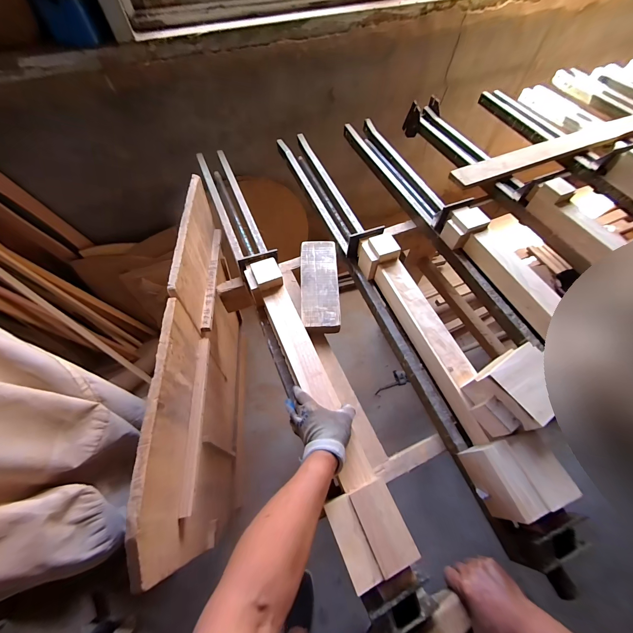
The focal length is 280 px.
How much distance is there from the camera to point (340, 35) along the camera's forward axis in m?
1.046

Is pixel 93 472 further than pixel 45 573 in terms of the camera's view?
Yes

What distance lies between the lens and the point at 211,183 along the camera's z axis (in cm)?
100.7

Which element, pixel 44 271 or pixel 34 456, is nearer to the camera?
pixel 34 456

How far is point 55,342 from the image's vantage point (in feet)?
3.802

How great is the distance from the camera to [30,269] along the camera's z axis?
110.6cm

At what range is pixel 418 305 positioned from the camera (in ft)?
2.265

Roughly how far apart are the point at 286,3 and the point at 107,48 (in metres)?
0.624

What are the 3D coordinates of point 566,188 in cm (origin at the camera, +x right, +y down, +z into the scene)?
(71.2, -36.5, 79.5)

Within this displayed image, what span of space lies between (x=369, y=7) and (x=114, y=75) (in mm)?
943

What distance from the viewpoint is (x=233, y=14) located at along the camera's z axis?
37.32 inches

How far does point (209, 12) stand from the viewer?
36.44 inches

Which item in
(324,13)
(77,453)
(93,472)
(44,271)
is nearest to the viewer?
(77,453)

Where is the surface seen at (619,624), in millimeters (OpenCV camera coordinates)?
(950, 965, 876)

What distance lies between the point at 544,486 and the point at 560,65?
185.2 cm

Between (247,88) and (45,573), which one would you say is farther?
(247,88)

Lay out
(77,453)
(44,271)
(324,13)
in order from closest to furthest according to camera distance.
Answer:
(77,453)
(324,13)
(44,271)

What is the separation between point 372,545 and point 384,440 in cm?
97.9

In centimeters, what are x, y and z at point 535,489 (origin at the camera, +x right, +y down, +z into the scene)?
(36.4, 28.8, 46.4)

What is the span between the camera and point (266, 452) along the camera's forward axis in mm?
1374

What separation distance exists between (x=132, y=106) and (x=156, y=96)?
3.62 inches

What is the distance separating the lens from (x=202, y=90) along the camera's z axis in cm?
99.1

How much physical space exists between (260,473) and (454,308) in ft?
3.748
